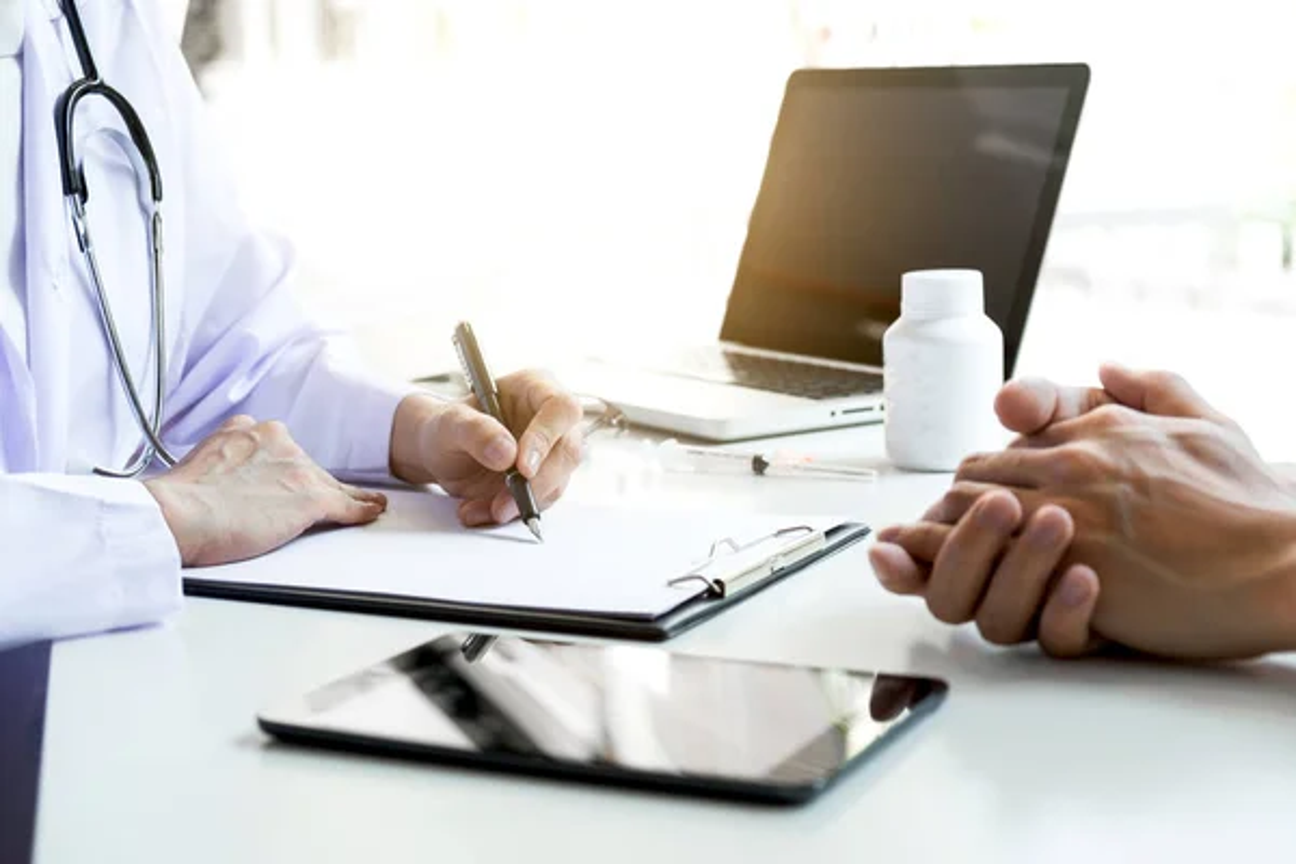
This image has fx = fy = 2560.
estimated depth of the laptop keyboard - 1.46 m
camera-nearest of the white pill bottle and the clipboard - The clipboard
the clipboard at (x=664, y=623)–the white pill bottle at (x=940, y=372) distance - 0.30 m
range to the laptop - 1.52 m
straight-line distance the laptop at (x=862, y=238) to the tablet computer at (x=614, y=718) - 0.71 m
d(the laptop keyboard at (x=774, y=374), pixel (x=24, y=247)) - 0.44 m
